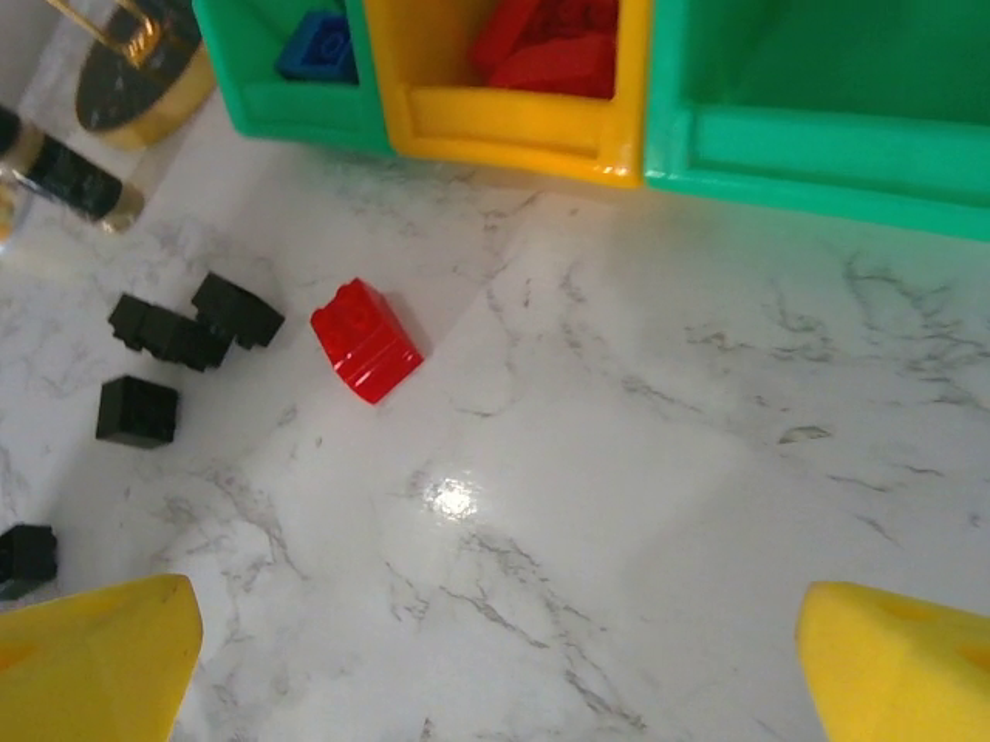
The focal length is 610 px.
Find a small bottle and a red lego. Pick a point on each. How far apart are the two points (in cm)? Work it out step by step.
Small bottle: at (39, 161), depth ~ 35.9 cm
Red lego: at (373, 354), depth ~ 26.3 cm
Offset across the image ~ 24.9 cm
Depth offset = 35.9 - 26.3 = 9.6 cm
Distance = sqrt(offset across the image**2 + depth offset**2) = sqrt(24.9**2 + 9.6**2) = 26.7 cm
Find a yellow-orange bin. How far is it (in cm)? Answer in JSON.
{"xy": [441, 116], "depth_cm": 25.1}
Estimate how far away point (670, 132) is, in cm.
19.7
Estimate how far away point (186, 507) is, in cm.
30.9
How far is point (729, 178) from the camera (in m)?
0.195
